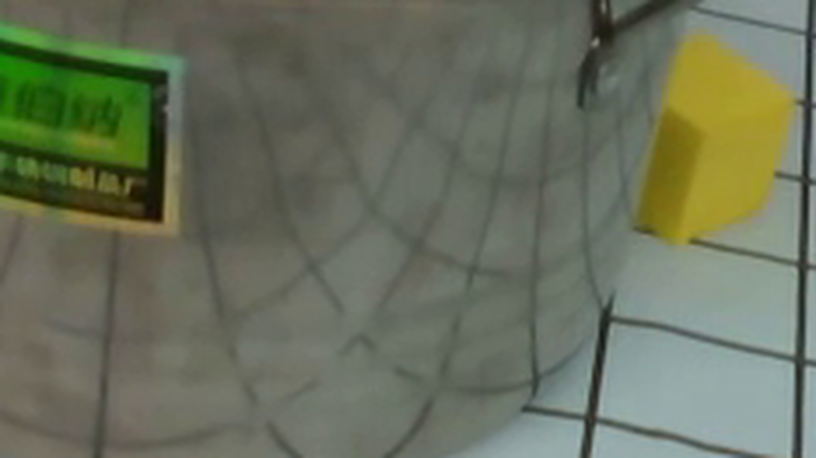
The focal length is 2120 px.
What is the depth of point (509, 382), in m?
0.489
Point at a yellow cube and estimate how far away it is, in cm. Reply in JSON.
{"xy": [726, 120], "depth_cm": 56.1}
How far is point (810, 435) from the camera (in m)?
0.530
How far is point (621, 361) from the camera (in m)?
0.534
